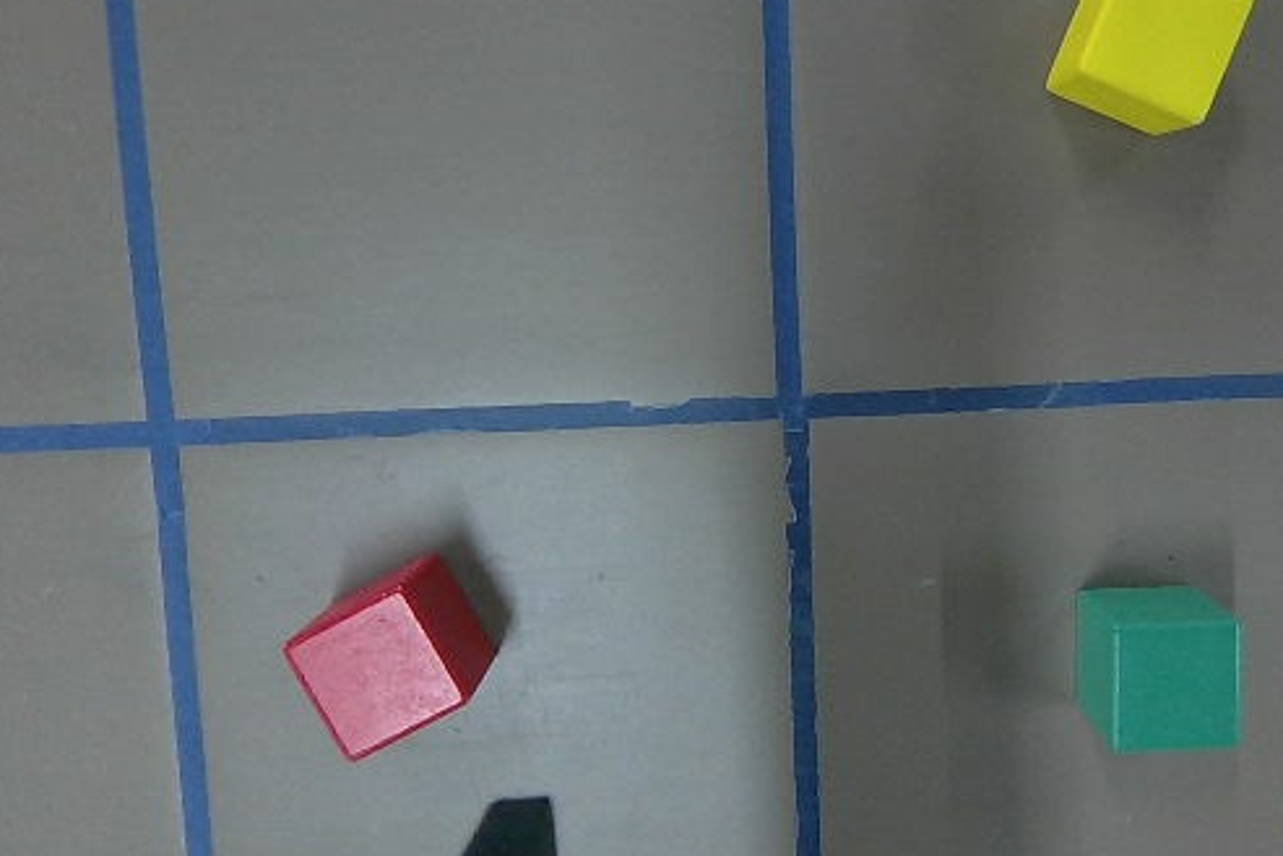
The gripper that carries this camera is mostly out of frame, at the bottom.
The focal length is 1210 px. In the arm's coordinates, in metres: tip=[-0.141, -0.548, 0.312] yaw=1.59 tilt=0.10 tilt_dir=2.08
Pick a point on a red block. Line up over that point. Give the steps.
Red block: pixel (394, 654)
Going straight down, the gripper lands at: (792, 476)
Error right in the image ≈ -0.143 m
Error up in the image ≈ -0.050 m
Image right, in the arm's axes = (cos(yaw), sin(yaw)) = (cos(1.59), sin(1.59)) = (-0.019, 1.000)
Image up, in the arm's axes = (-sin(yaw), cos(yaw)) = (-1.000, -0.019)
Move = error right × image right + error up × image up = -0.143 × (-0.019, 1.000) + (-0.050) × (-1.000, -0.019) = (0.053, -0.142) m
New position = tip + move = (-0.141, -0.548) + (0.053, -0.142) = (-0.088, -0.690) m
Distance to move = √(0.053² + (-0.142)²) = 0.152 m
Lined up before the move (within 0.02 m)? 0.152 ≥ 0.02, so no
